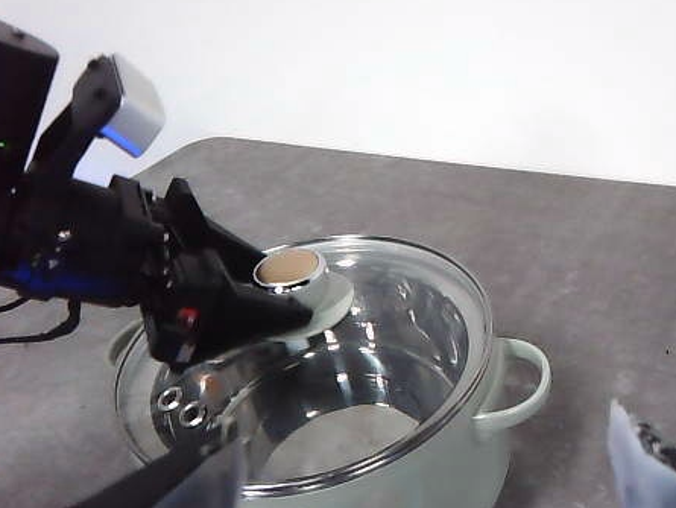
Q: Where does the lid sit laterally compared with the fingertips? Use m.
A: Left by 0.081 m
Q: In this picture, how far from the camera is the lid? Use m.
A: 0.533 m
